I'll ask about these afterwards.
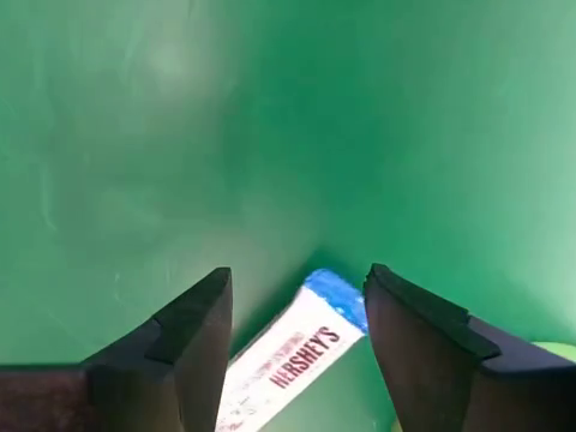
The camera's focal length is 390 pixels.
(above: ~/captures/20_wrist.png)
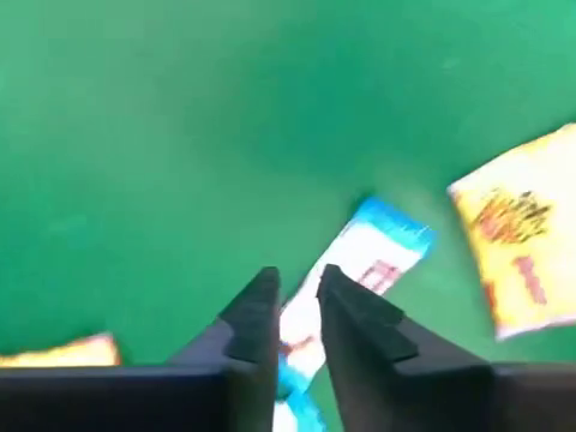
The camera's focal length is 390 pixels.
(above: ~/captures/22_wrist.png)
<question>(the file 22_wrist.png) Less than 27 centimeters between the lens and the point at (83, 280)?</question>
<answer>Yes.</answer>
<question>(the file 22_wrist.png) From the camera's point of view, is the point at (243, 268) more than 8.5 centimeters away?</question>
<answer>Yes.</answer>
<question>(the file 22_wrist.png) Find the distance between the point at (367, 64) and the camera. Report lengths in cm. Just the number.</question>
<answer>13</answer>
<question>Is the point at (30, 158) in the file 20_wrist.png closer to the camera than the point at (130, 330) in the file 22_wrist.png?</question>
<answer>Yes.</answer>
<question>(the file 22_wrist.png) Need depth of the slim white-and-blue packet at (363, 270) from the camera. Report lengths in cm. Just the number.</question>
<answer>15</answer>
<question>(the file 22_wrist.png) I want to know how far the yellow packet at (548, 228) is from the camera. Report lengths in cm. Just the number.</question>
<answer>14</answer>
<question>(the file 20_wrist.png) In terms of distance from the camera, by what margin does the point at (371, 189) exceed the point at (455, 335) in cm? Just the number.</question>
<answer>6</answer>
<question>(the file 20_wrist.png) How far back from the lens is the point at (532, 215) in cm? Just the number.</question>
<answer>14</answer>
